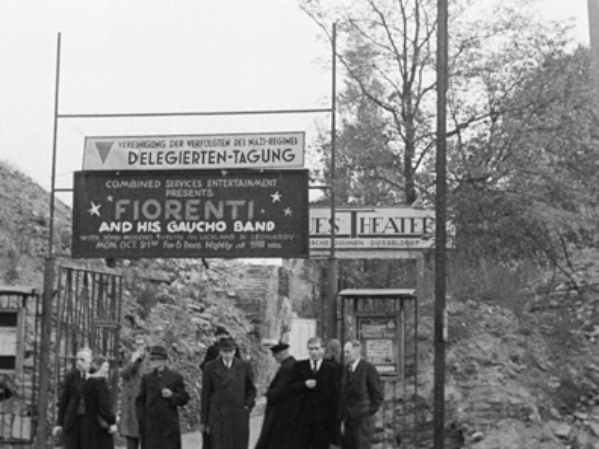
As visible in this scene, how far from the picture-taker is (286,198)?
1909 cm

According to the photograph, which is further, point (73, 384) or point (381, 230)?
point (381, 230)

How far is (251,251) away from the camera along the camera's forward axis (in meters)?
19.1

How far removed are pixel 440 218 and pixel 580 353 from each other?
7802mm

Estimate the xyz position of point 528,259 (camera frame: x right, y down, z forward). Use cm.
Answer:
(526, 79, 3107)

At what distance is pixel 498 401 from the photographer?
21349 mm

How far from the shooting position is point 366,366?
1586cm

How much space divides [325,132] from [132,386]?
13.3 m

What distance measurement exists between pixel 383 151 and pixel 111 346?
904 centimetres

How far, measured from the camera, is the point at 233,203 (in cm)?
1930

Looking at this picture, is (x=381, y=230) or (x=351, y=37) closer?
(x=381, y=230)

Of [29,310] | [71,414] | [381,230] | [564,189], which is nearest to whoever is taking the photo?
[71,414]

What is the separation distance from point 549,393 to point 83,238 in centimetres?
780

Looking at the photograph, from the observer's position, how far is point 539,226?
30402 millimetres

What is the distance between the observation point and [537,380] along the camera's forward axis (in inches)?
873

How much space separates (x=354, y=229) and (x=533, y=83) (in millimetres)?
12417

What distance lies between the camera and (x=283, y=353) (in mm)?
18609

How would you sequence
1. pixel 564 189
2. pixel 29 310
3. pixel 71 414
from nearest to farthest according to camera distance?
pixel 71 414 → pixel 29 310 → pixel 564 189

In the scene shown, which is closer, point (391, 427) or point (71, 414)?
point (71, 414)

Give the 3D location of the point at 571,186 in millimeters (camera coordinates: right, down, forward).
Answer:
(6239, -870, 31004)

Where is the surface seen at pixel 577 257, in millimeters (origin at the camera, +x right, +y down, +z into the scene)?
(6481, 773, 31593)

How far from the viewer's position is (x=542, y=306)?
989 inches

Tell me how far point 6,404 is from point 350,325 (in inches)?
255
